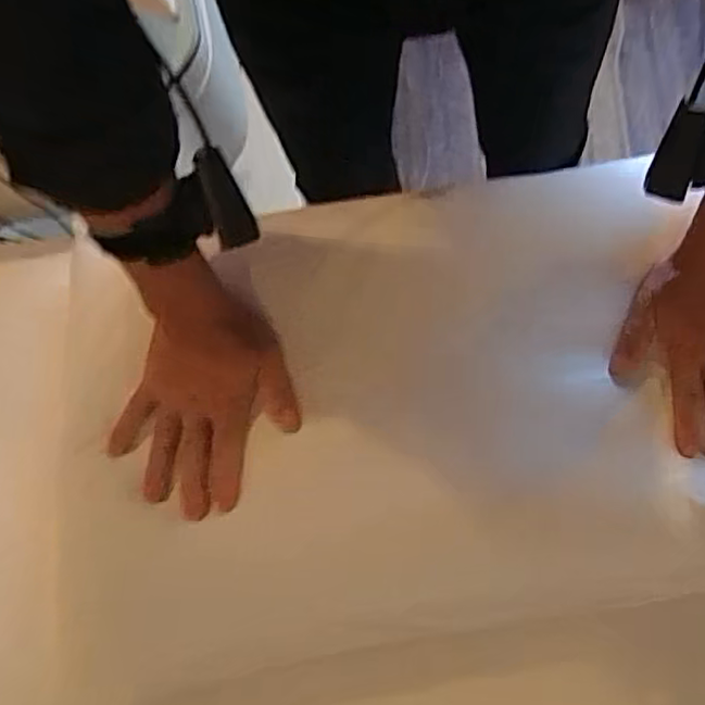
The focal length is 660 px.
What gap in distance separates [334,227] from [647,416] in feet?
1.050

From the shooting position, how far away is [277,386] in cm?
58.4

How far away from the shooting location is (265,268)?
1.969ft

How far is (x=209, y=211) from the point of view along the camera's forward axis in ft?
1.750

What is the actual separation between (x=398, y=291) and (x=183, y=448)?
22.6 centimetres

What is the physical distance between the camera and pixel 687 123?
456mm

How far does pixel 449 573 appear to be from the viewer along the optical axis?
58.9 centimetres

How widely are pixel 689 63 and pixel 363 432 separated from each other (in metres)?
1.222

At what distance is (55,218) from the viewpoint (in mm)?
951

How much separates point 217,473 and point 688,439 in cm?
40.4

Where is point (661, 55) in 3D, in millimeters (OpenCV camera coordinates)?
(650, -608, 1324)

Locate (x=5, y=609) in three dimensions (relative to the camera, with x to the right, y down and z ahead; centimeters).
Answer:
(-33.1, 26.2, 71.3)

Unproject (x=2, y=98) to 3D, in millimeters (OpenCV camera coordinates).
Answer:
(-183, -136, 422)

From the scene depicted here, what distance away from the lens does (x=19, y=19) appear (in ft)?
1.338

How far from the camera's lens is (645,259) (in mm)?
531

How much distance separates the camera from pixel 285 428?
1.901ft
